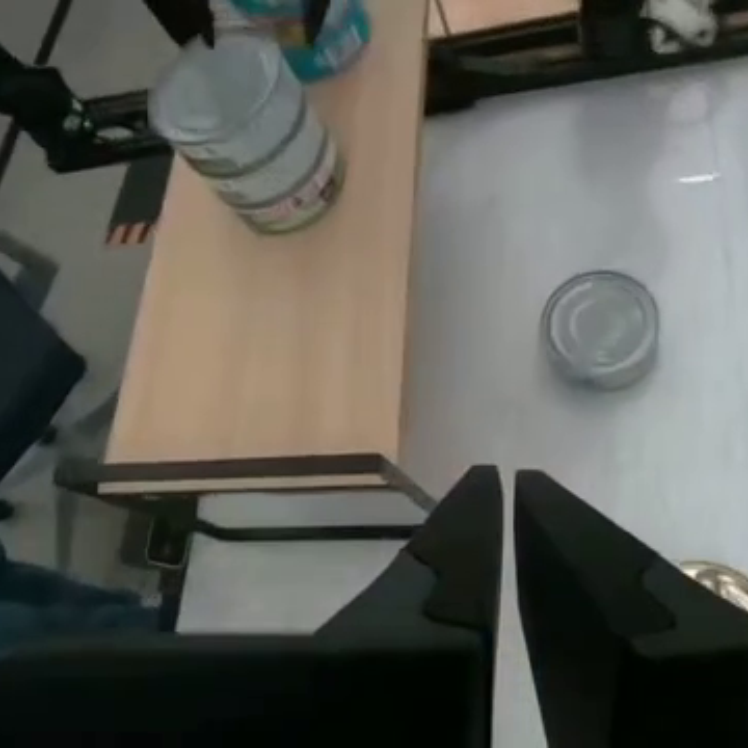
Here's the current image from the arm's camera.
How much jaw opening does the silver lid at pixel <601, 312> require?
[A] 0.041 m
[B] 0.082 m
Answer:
[B] 0.082 m
